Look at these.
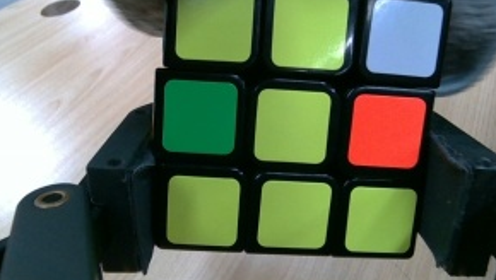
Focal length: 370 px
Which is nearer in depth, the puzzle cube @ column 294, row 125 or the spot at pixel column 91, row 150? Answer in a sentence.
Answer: The puzzle cube @ column 294, row 125 is closer.
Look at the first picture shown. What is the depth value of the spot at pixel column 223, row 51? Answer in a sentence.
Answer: Its depth is about 0.077 metres.
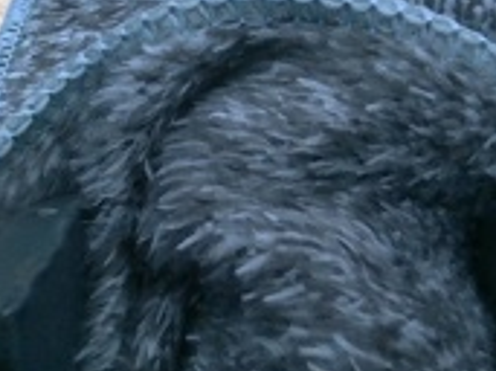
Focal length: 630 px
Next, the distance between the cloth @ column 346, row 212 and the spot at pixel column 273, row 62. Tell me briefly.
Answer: Straight line: 0.024 metres.
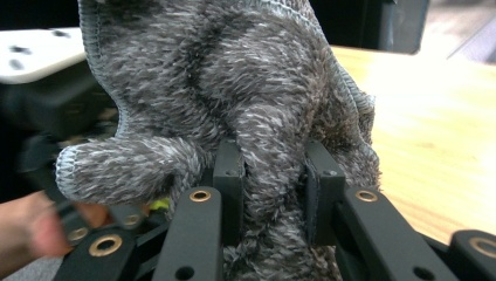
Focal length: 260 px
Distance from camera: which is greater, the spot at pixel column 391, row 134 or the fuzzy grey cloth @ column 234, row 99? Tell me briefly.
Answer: the spot at pixel column 391, row 134
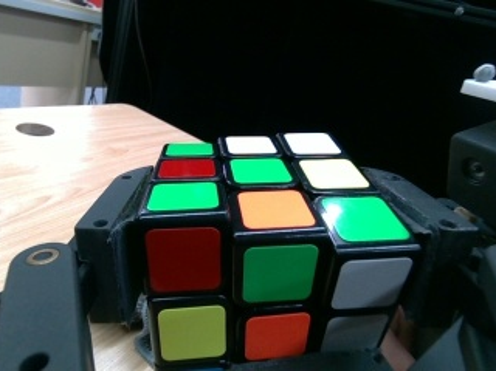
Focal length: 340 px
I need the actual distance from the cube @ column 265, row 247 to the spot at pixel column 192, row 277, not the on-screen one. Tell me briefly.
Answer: Close to 0.018 metres.
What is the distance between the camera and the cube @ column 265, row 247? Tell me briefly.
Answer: Approximately 0.070 metres.
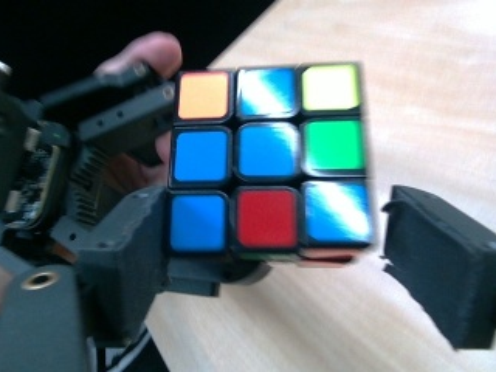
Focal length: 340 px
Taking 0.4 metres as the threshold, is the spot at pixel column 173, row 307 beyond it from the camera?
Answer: no
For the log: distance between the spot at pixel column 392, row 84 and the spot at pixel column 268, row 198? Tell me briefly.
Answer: Roughly 0.226 metres.
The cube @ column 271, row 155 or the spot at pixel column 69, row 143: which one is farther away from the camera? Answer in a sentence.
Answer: The spot at pixel column 69, row 143 is the more distant one.
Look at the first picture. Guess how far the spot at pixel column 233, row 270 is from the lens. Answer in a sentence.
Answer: Its depth is about 0.190 metres.
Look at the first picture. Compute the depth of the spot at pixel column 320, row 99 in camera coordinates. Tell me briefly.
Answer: Roughly 0.080 metres from the viewpoint.
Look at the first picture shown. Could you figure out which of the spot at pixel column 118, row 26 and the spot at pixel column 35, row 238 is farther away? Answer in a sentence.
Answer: The spot at pixel column 118, row 26 is further.
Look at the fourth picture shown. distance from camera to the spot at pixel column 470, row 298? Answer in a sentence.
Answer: The camera is 0.069 metres from the spot at pixel column 470, row 298.
